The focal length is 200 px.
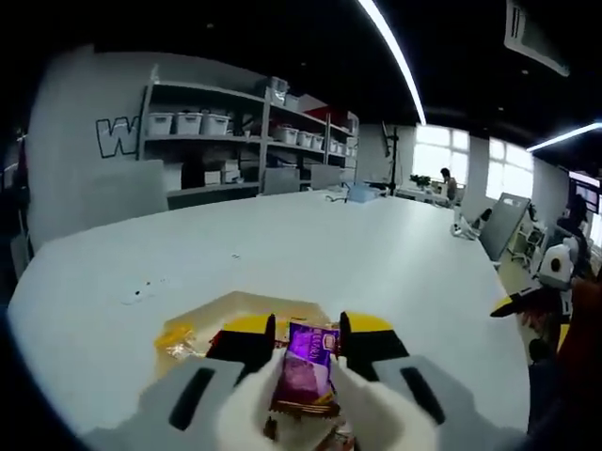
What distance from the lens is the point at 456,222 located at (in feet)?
2.936

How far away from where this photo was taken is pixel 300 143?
292.2cm

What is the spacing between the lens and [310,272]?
38.4cm

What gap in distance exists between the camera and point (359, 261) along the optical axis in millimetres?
434

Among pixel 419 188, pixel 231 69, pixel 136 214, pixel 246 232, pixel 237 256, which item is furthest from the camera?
pixel 419 188

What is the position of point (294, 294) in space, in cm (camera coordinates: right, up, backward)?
(-1.6, -11.0, -30.8)

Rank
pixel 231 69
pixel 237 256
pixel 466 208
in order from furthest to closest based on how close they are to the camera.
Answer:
pixel 466 208, pixel 231 69, pixel 237 256

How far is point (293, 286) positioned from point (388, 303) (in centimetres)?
16.6

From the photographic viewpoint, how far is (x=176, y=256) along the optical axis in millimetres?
384

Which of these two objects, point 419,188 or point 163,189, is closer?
point 163,189

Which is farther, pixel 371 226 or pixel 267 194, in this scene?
pixel 267 194

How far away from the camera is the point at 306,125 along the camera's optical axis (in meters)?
3.323

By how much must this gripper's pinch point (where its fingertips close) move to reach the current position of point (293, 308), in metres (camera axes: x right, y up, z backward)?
(-0.011, -0.054, -0.112)

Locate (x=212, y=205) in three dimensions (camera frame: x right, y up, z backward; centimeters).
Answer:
(-46.2, 10.6, -90.8)

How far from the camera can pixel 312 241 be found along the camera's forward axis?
0.535 m

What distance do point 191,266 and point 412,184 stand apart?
380.5cm

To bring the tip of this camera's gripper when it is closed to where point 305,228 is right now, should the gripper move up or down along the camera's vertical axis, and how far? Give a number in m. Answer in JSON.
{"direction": "up", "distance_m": 0.043}

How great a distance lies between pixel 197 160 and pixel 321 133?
2.644m

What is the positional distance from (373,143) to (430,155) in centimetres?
166.9

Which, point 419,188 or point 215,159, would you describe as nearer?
point 215,159

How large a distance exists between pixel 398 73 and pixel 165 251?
405.0 cm

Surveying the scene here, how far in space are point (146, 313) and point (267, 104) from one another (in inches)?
102.64

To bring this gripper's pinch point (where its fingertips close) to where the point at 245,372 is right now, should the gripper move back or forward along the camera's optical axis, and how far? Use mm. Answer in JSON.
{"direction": "back", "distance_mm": 70}

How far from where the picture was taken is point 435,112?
365.9 centimetres

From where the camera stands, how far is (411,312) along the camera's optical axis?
26.1 cm

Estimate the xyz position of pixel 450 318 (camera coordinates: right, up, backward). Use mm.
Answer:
(239, -151, -235)

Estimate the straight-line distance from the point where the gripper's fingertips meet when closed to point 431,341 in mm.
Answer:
219
